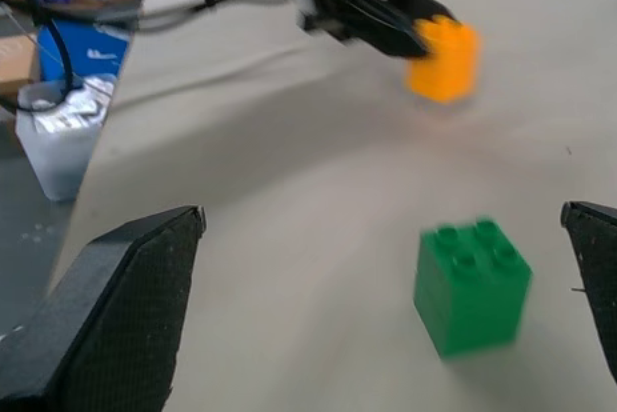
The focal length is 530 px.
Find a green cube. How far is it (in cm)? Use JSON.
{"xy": [472, 286], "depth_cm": 18.3}
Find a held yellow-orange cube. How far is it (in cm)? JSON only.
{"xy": [444, 59], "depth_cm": 33.1}
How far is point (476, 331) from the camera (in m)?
0.196
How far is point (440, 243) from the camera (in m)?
0.195
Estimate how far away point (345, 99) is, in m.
0.385
